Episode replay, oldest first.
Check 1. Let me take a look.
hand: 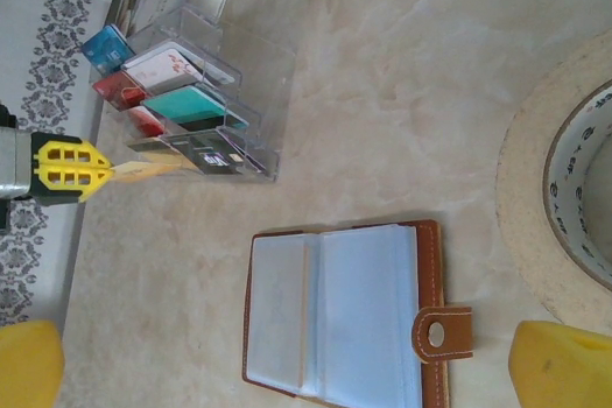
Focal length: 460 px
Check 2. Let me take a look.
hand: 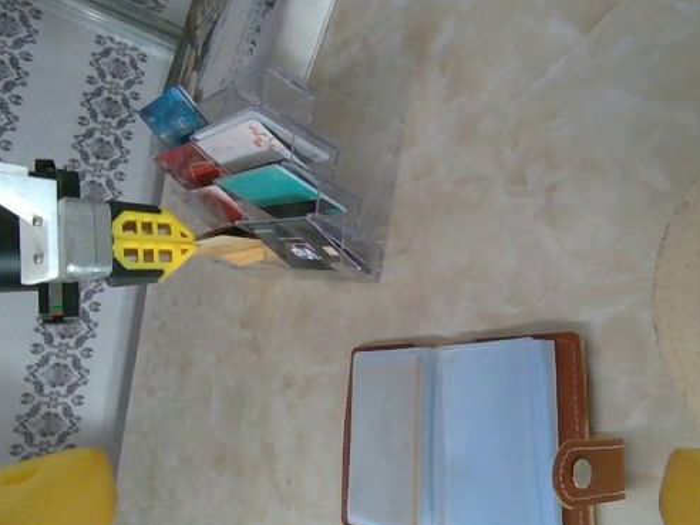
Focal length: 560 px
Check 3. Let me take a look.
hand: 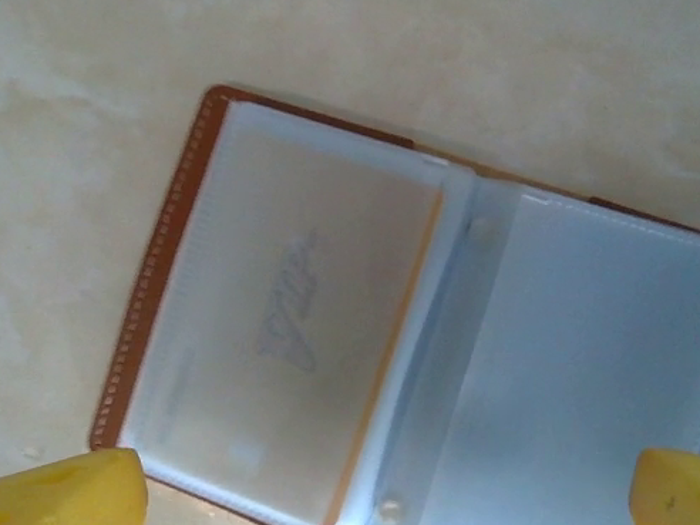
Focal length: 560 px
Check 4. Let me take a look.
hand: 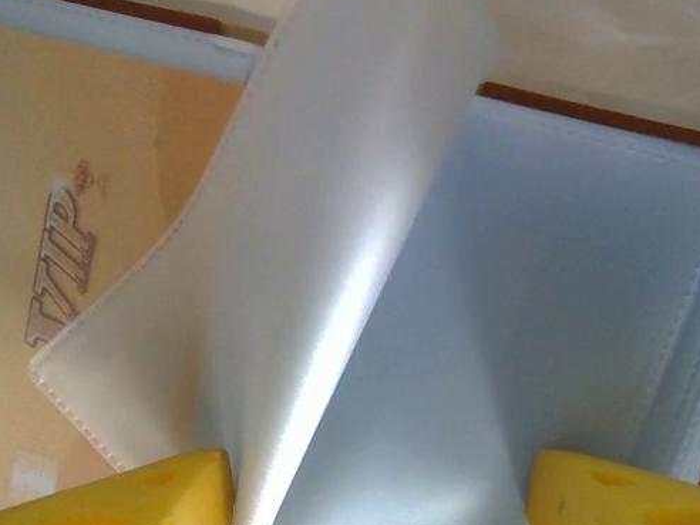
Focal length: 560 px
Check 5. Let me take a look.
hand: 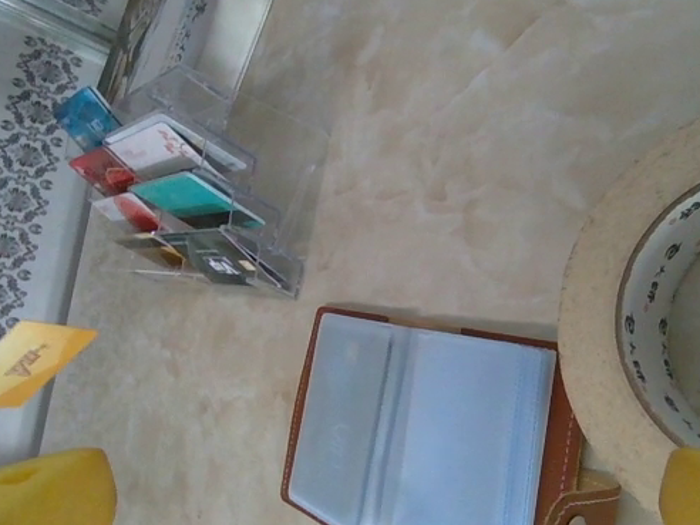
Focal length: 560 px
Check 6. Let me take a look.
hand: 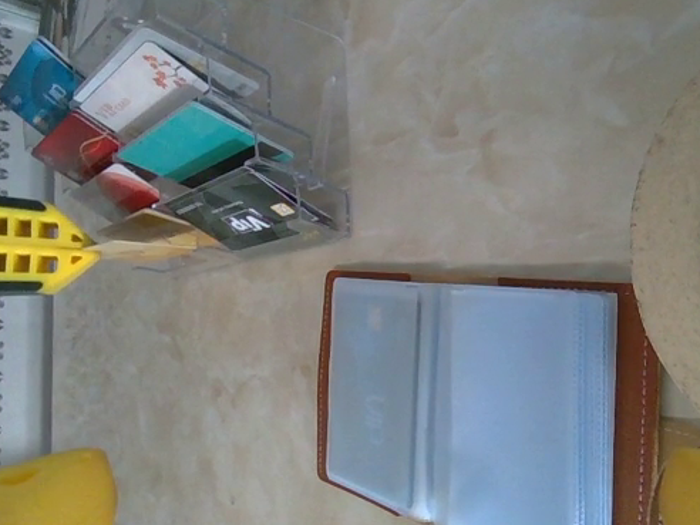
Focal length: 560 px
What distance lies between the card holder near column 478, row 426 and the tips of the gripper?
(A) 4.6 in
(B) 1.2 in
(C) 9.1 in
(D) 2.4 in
(A) 4.6 in
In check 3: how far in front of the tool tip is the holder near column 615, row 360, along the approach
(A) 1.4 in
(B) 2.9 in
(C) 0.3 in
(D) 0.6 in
(A) 1.4 in
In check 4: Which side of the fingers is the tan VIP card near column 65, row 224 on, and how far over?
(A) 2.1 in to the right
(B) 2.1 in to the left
(B) 2.1 in to the left
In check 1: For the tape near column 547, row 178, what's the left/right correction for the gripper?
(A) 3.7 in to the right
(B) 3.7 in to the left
(A) 3.7 in to the right
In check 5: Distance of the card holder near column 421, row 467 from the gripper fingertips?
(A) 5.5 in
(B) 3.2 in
(A) 5.5 in
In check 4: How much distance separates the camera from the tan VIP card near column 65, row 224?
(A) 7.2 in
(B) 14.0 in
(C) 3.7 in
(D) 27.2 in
(C) 3.7 in
